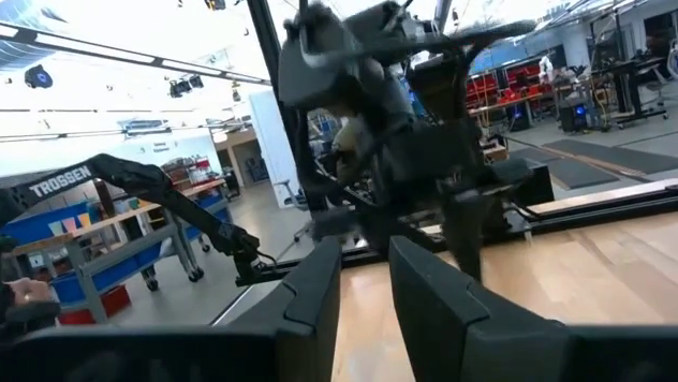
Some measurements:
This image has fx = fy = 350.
**Hey, which is nearer the camera, the spot at pixel [205, 261] or the spot at pixel [407, 283]?**
the spot at pixel [407, 283]

**Hey, which is nearer the camera, the spot at pixel [374, 314] or the spot at pixel [34, 260]?**
the spot at pixel [374, 314]

**Hey, which is nearer the camera, the spot at pixel [171, 240] or the spot at pixel [592, 53]?**
the spot at pixel [171, 240]

